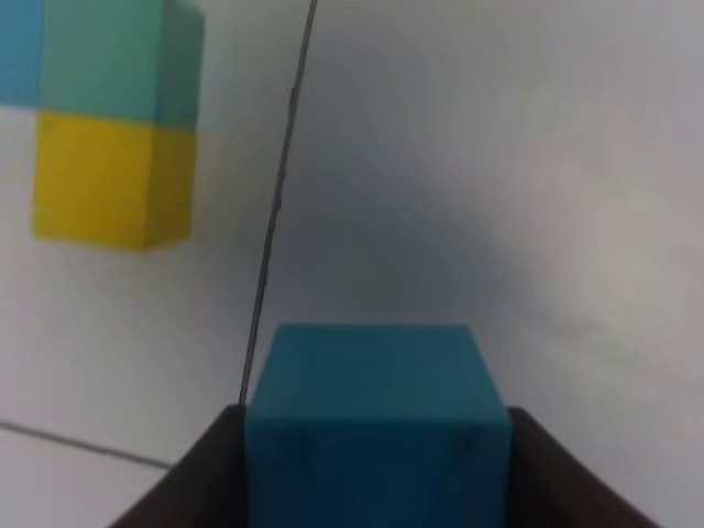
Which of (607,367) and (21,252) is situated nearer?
(607,367)

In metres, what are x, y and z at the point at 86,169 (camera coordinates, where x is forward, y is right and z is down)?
(0.241, -0.094, -0.032)

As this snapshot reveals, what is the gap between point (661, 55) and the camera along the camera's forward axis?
0.774 ft

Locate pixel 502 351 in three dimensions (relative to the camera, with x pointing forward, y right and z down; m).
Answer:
(0.265, 0.060, 0.036)

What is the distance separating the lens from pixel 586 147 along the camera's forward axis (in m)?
0.246

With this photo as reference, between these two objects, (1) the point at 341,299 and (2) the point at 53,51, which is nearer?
(2) the point at 53,51

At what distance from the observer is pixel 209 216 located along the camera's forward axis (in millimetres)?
279

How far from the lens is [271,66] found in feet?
0.852

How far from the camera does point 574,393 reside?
26.3cm

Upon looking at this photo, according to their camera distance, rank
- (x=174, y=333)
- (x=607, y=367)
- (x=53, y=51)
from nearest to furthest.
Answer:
(x=53, y=51) < (x=607, y=367) < (x=174, y=333)

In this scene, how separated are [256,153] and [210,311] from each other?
0.070 m

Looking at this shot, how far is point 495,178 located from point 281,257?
92 millimetres

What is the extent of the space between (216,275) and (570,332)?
0.474ft

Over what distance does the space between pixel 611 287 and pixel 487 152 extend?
0.226 ft

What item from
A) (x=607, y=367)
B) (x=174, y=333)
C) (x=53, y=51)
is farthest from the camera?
(x=174, y=333)

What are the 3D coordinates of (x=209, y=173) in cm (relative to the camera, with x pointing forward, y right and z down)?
(27.4, -5.8, -3.6)

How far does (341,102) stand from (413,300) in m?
0.083

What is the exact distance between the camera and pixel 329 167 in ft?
0.865

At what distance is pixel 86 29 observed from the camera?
0.768 feet

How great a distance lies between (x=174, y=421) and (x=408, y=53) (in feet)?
0.604

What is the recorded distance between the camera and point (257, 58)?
260 millimetres

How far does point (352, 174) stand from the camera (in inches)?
10.31

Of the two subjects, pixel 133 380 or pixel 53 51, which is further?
pixel 133 380
